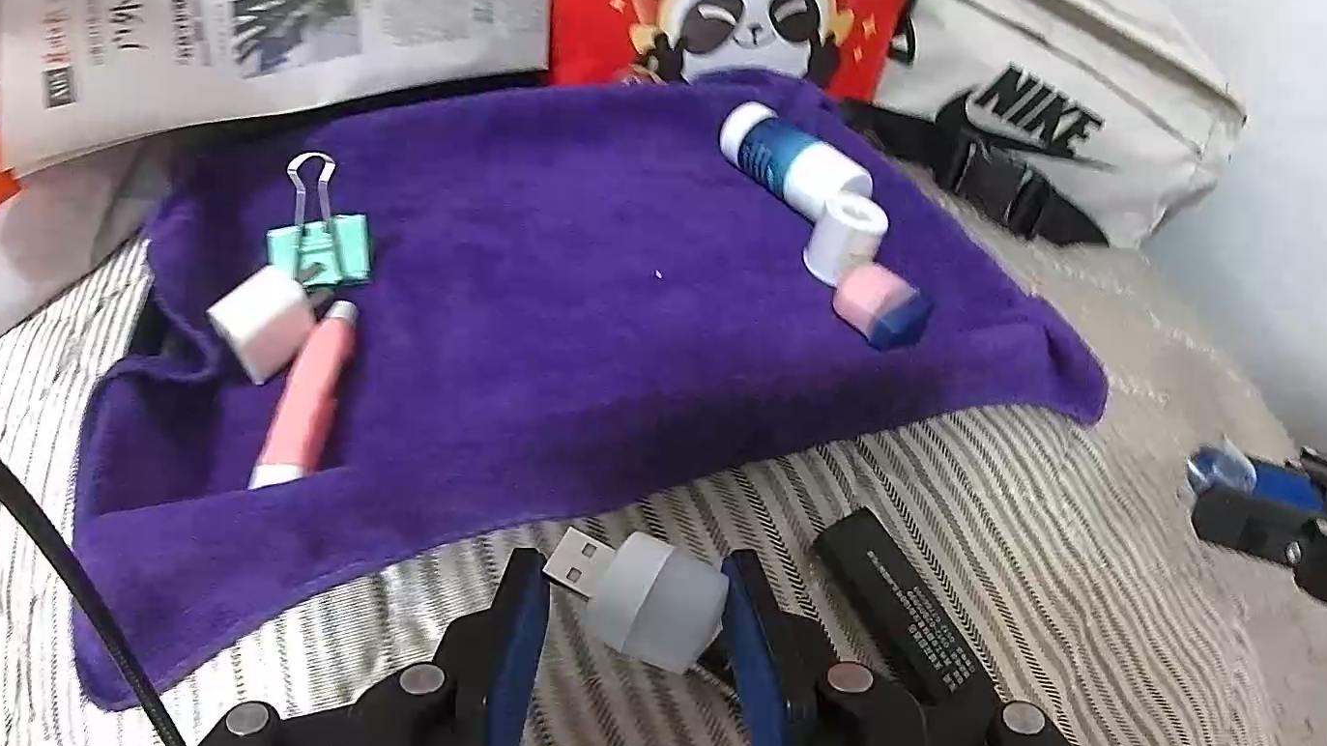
Counting sideways only, which of the white tape roll at (847,233) or the green binder clip at (320,243) sits farther from the left side of the frame?
the white tape roll
Relative to the white cube at (262,325), does the grey USB plug at (649,595) belong to the background or the foreground of the shot?
the foreground
Would moving the pink pen at (305,402) rightward in the camera view bring it horizontally closer to the grey USB plug at (649,595)?
yes
If someone wrongly assumed the grey USB plug at (649,595) and the white cube at (262,325) were equally far from the camera, would they underestimate or overestimate how big the white cube at (262,325) is compared with the grey USB plug at (649,595)?
underestimate
Of the two ends of the x-interval covering the white cube at (262,325) and the white Nike pouch at (1050,102), which, right or left, is set by the white Nike pouch at (1050,102)?
right
If the image is read out row by row starting from the top, is the white cube at (262,325) reached after the grey USB plug at (649,595)?
no
